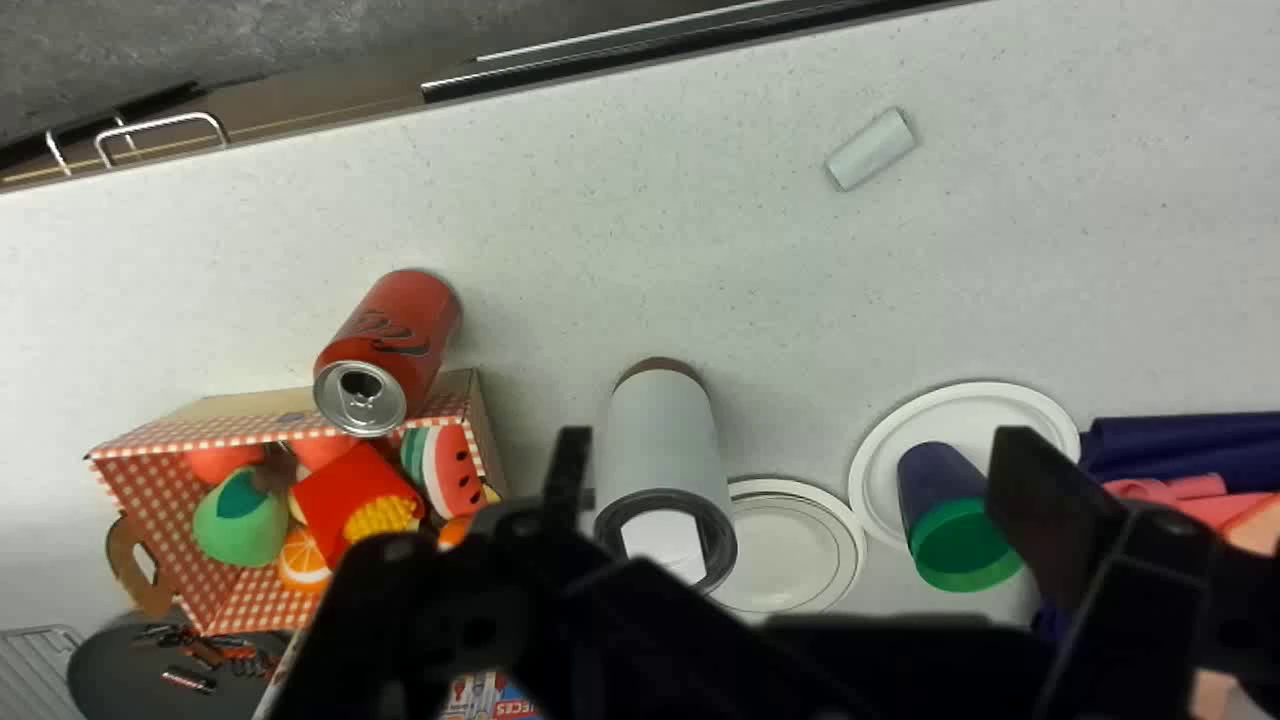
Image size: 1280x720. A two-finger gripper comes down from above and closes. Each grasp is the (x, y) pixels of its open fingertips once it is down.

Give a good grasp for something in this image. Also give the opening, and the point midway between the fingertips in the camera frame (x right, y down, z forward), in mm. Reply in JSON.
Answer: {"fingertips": [[313, 332], [441, 403]], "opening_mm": 88, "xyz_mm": [-165, 5, 460]}

